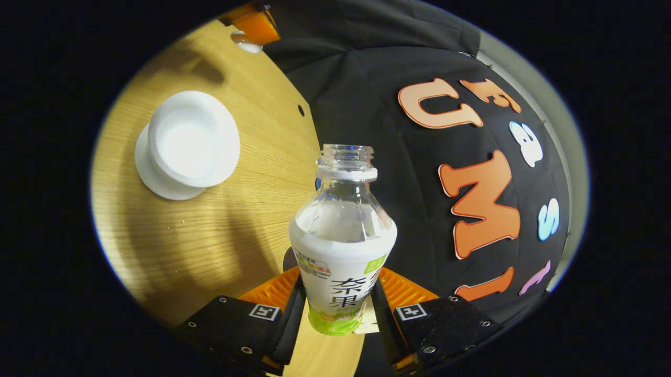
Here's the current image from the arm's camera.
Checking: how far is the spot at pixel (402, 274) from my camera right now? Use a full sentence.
The estimated depth of the spot at pixel (402, 274) from the camera is 17.9 in.

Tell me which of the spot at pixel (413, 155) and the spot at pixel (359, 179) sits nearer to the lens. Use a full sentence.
For the spot at pixel (413, 155) versus the spot at pixel (359, 179), closer to the camera is the spot at pixel (359, 179).

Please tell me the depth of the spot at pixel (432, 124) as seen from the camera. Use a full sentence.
The camera's distance to the spot at pixel (432, 124) comes out to 18.2 in.

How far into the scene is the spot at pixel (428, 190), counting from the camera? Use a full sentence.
The scene depth at the spot at pixel (428, 190) is 17.9 in.

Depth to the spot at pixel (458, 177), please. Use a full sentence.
Measured from the camera, the spot at pixel (458, 177) is 16.5 in away.

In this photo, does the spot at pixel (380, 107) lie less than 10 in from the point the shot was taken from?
No

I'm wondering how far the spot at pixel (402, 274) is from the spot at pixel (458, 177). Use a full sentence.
A straight line from the spot at pixel (458, 177) to the spot at pixel (402, 274) would be 15.2 in long.

